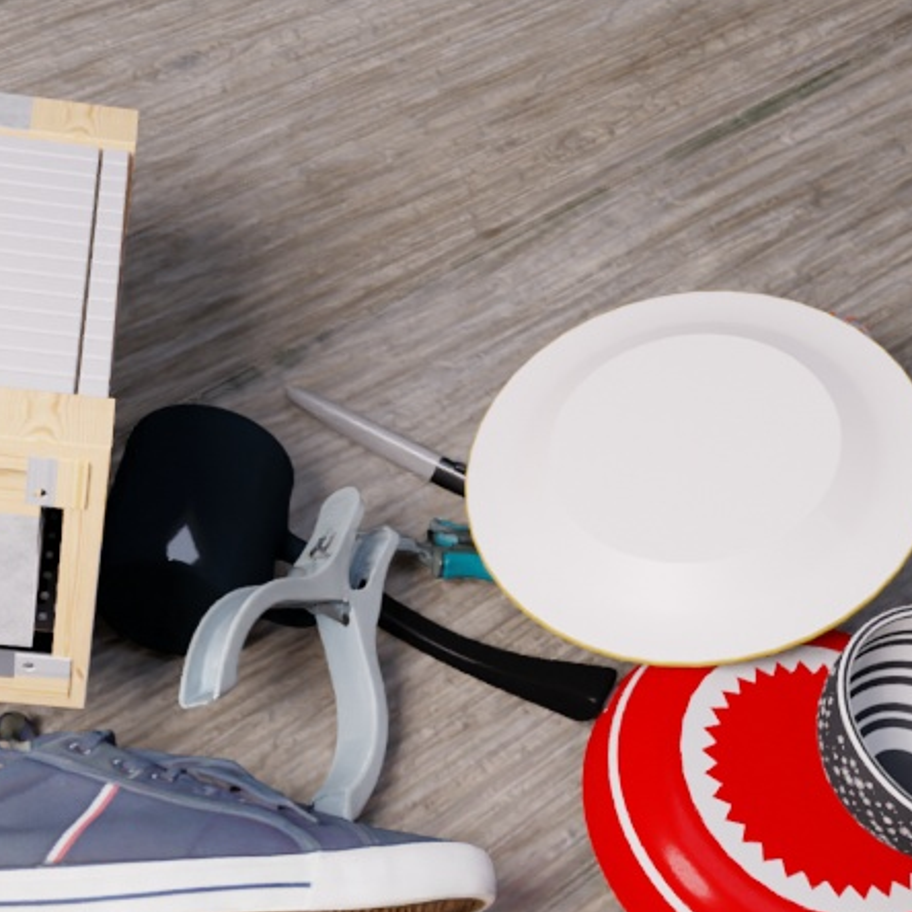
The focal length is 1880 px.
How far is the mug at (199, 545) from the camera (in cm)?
91.0
